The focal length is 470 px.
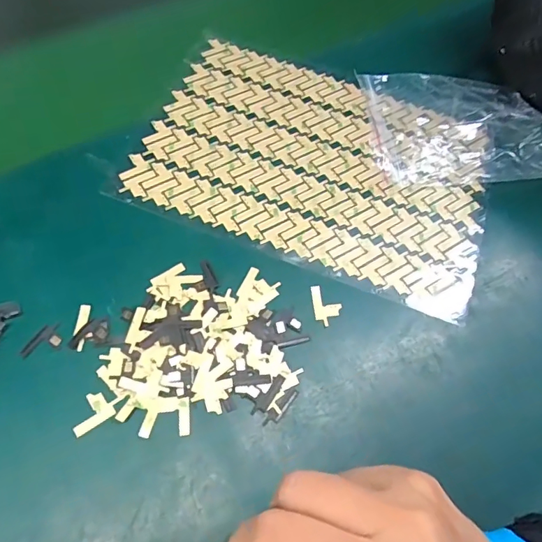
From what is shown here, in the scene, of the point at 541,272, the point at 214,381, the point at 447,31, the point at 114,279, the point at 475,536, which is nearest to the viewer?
the point at 475,536

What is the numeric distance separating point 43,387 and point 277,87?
0.271 m

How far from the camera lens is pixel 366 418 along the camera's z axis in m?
0.260

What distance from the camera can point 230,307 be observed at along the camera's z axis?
0.918 ft

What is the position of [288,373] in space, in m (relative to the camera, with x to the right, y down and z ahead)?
(0.010, 0.058, 0.265)

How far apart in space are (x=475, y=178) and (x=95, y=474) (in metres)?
0.311

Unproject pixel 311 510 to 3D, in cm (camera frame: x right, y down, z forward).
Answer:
(1.3, 7.6, 14.9)

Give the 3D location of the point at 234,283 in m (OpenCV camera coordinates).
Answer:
(-0.023, 0.008, 0.288)

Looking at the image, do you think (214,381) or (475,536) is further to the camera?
(214,381)

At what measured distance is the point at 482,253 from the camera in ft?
1.041

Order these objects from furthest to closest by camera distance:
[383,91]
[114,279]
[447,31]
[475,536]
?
[447,31]
[383,91]
[114,279]
[475,536]

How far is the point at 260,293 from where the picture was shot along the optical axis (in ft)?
0.945

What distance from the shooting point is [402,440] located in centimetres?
25.6

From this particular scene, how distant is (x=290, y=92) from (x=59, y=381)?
0.265 metres

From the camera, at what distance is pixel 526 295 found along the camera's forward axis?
11.93 inches

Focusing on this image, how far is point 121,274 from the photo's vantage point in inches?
11.22

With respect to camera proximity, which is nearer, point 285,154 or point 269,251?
point 269,251

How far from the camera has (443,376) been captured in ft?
0.900

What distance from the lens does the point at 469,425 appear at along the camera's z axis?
0.264 m

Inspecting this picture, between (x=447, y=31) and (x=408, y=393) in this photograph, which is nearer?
(x=408, y=393)

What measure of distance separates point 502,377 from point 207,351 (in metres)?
0.178

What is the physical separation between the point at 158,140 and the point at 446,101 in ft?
0.744

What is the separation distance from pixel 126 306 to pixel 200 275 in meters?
0.047
